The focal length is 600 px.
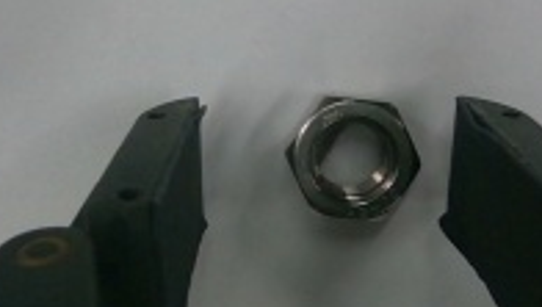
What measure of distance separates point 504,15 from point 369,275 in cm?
5.6

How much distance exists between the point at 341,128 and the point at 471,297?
1.64 inches

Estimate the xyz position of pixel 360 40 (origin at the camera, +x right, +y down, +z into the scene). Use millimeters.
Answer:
(17, -21, 111)

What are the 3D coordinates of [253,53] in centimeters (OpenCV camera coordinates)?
(-0.3, -1.9, 11.2)

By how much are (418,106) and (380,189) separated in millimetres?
19

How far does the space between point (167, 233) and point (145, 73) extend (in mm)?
50

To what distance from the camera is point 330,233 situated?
0.12m

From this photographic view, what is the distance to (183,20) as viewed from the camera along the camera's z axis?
11.2 cm

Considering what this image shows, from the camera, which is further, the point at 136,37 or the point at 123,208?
the point at 136,37

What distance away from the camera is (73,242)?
0.06 metres

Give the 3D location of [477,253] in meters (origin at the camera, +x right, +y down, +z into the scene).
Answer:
(0.030, 0.014, 0.089)

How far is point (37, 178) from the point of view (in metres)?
0.12

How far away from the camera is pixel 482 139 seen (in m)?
0.08

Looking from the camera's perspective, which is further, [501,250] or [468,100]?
[468,100]

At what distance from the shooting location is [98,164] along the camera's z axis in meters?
0.12

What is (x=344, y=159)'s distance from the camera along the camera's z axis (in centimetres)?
11.3

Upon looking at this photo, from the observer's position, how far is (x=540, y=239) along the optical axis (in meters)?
0.07

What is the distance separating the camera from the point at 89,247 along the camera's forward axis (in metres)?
0.06

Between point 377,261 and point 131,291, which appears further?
point 377,261

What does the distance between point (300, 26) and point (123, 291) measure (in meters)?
0.06
